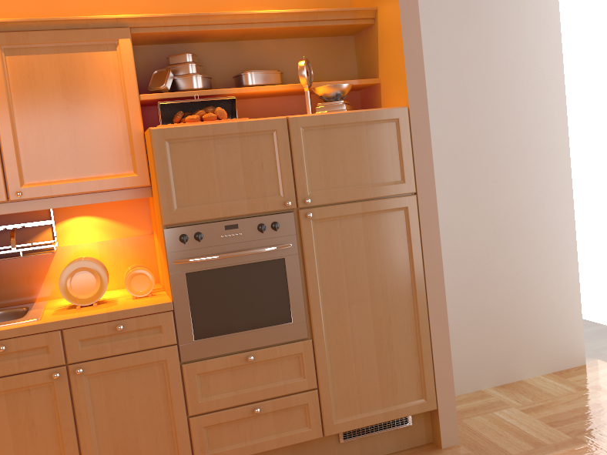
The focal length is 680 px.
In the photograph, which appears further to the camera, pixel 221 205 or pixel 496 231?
pixel 496 231

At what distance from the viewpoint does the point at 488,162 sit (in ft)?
13.2

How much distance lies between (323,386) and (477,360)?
133 centimetres

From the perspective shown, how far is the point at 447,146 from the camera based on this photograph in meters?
3.95

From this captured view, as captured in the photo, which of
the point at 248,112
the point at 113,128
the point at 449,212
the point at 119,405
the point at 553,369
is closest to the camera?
the point at 119,405

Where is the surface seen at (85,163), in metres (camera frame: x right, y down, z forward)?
(-0.96, -0.28, 3.08)

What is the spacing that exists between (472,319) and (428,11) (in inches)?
71.9

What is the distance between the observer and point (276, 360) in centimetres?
311

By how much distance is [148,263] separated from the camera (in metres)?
3.50

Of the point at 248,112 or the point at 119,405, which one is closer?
the point at 119,405

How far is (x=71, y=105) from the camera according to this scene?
3.05 metres

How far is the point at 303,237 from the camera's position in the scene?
310cm

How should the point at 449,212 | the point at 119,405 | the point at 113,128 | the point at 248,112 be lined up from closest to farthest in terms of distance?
1. the point at 119,405
2. the point at 113,128
3. the point at 248,112
4. the point at 449,212

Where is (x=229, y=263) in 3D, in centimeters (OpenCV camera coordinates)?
(-32, 16, 302)

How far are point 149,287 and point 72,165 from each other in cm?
64

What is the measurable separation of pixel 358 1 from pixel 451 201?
1248mm

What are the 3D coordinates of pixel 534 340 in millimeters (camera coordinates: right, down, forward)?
(1440, 707, 4200)

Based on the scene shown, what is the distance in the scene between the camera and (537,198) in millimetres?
4148

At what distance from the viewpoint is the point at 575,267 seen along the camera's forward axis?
4260 millimetres

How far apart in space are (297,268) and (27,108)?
1.36 meters

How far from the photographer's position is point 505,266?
4.11 metres

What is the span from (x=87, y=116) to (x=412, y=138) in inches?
58.4

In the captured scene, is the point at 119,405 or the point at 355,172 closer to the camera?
the point at 119,405
